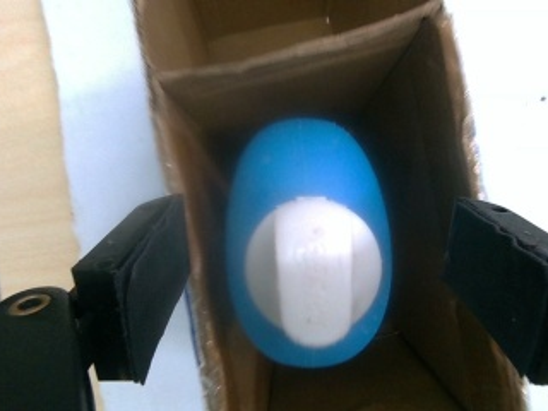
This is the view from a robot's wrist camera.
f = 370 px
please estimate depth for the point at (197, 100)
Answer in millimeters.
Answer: 139
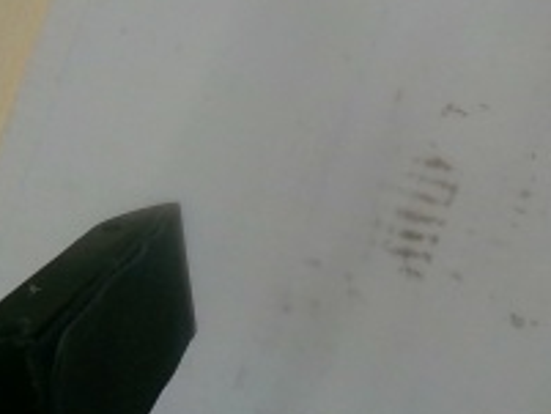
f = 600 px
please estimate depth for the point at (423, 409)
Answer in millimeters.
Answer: 339
